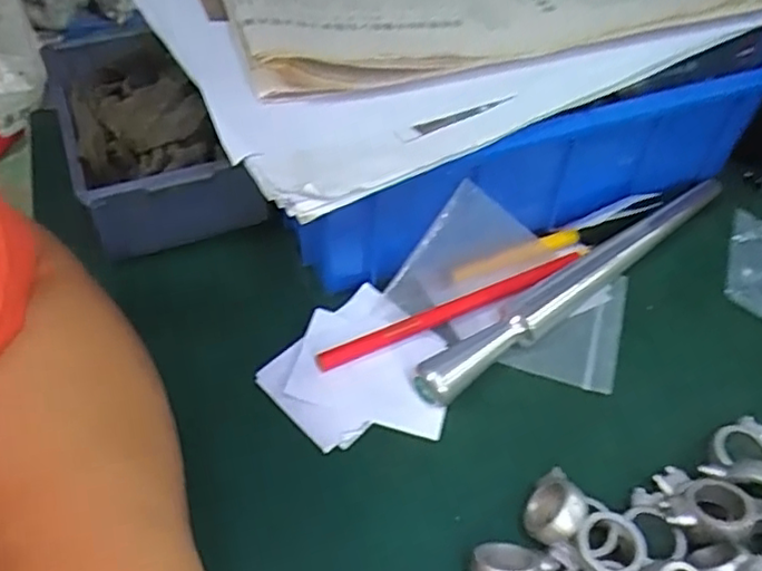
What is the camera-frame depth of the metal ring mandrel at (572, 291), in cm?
36.3
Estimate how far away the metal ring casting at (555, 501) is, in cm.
28.0
